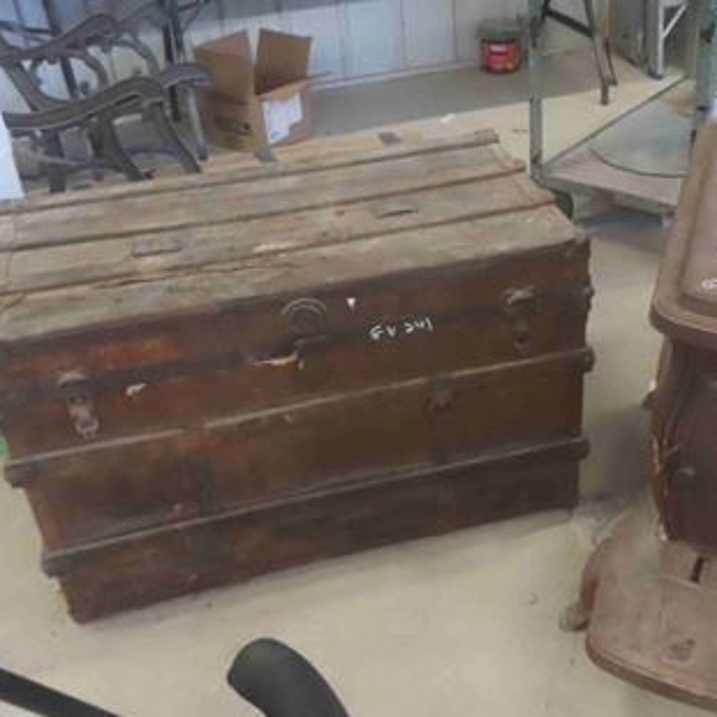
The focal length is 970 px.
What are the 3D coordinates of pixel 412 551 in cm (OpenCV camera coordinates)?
(11, 38, 189)

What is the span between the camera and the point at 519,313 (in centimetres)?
169

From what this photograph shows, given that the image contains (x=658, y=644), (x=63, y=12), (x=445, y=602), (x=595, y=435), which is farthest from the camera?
(x=63, y=12)

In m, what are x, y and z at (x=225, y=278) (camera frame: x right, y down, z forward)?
(-0.21, -0.13, 1.64)

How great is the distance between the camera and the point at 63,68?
331cm

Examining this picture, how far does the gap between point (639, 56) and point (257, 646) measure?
380 cm

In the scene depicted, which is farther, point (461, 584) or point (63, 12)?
point (63, 12)

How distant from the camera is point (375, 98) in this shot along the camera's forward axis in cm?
406

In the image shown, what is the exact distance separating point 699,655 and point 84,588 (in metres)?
1.06

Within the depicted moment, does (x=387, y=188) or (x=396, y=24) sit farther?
(x=396, y=24)

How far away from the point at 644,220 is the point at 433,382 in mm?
1513

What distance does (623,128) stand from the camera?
3161mm

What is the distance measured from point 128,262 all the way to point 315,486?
509 millimetres

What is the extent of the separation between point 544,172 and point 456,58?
168 centimetres

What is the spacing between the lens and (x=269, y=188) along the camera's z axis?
6.36 feet

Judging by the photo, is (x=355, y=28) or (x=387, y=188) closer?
(x=387, y=188)

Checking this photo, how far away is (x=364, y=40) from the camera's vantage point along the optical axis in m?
4.20

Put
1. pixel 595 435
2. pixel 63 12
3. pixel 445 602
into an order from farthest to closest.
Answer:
pixel 63 12
pixel 595 435
pixel 445 602

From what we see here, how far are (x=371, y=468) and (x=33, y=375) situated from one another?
0.60m

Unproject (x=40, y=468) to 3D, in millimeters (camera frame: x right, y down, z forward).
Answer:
(-510, 179, 1654)

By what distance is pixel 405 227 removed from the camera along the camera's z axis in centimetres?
173

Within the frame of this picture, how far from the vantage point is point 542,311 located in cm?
171

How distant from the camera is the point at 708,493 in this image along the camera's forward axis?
1.46 m
